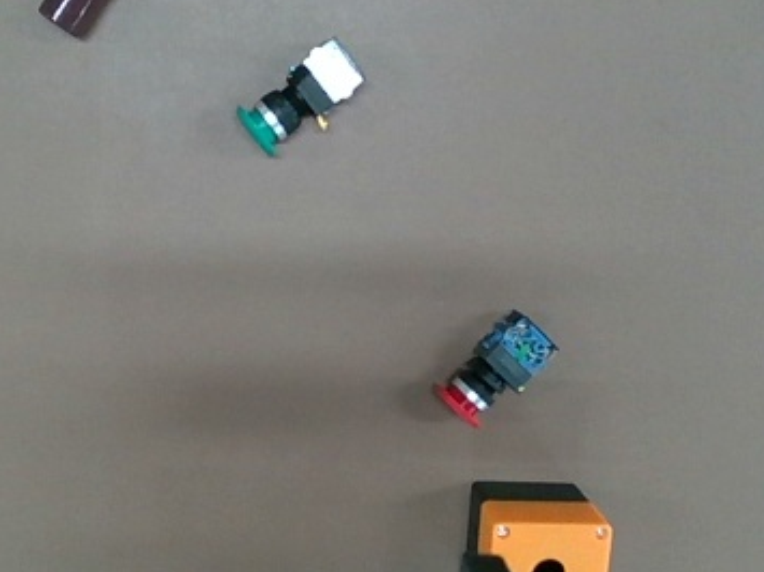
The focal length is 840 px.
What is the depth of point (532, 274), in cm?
56.4
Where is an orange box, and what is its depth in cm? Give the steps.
Location: (552, 534)
Endpoints: (470, 549), (610, 556)
Size in pixels = √((610 − 470)² + (556 − 549)²) = 140 px
Physical size ≈ 8.9 cm
Depth = focal length × physical size / size in pixels = 840 × 8.9 / 140 = 53.4 cm
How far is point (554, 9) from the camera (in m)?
0.532
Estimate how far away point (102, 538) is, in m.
0.599
